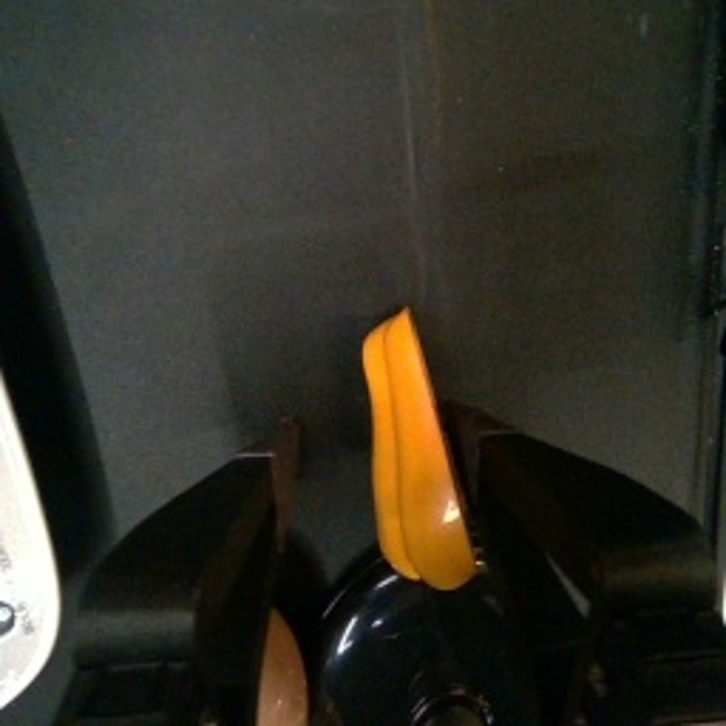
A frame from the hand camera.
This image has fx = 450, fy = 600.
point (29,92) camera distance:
120 mm
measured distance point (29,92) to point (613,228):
181 mm
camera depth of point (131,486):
151 mm
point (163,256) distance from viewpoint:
135 mm
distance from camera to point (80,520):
148 mm
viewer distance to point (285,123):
131 mm
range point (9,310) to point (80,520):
56 mm
